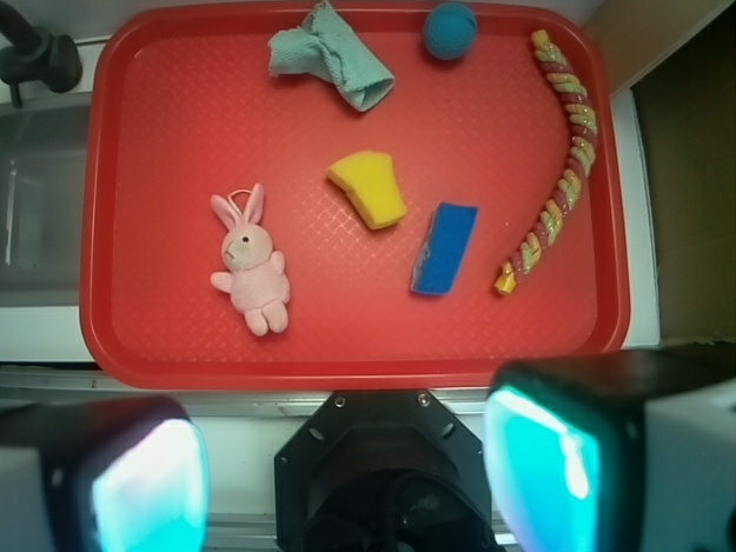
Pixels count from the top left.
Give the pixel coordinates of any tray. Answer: x=145, y=337
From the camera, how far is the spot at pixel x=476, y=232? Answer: 30.0 centimetres
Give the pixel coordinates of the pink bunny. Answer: x=250, y=264
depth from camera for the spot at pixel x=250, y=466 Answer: 27.1 centimetres
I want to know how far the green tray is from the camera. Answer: I can't answer that: there isn't a green tray in the photo.
